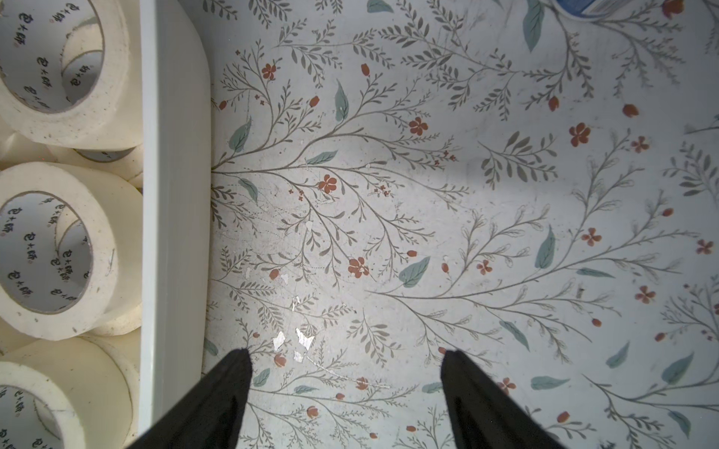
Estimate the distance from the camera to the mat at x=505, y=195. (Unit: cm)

21 cm, roughly.

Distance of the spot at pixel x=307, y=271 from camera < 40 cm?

yes

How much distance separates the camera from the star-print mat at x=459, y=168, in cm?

No star-print mat in view, so I can't say.

